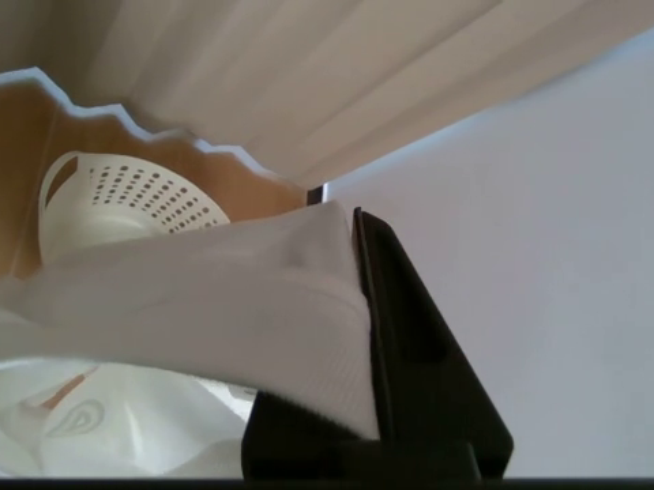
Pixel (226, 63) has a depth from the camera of 101.6 cm.
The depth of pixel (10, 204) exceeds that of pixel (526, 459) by 21.9 cm.
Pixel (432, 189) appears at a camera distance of 117.3 cm.
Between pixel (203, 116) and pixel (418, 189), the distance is 63.3 cm.
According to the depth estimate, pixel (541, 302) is 89.0 cm from the camera.
